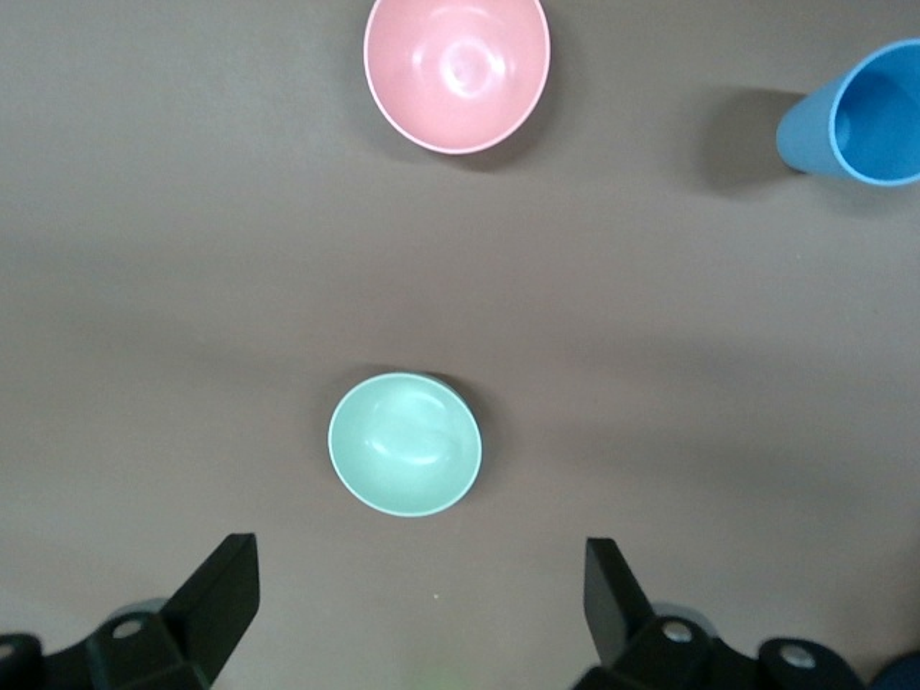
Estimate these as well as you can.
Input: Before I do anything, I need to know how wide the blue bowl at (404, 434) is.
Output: ~13.8 cm
